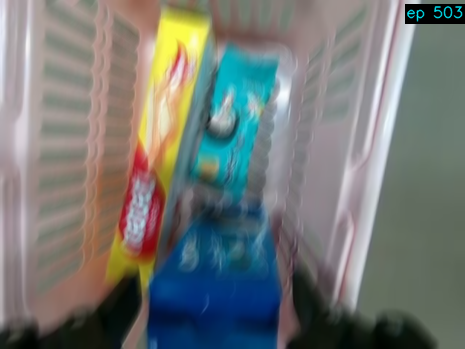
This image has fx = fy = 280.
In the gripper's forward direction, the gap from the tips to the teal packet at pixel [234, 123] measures 101 mm.
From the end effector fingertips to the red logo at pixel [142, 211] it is 75 mm.
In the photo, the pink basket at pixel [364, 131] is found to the right of the gripper.
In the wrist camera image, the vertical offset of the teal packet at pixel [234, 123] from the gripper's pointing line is 89 mm up.
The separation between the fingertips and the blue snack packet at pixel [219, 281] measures 30 mm.
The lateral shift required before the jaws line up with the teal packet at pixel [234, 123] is 9 mm right.
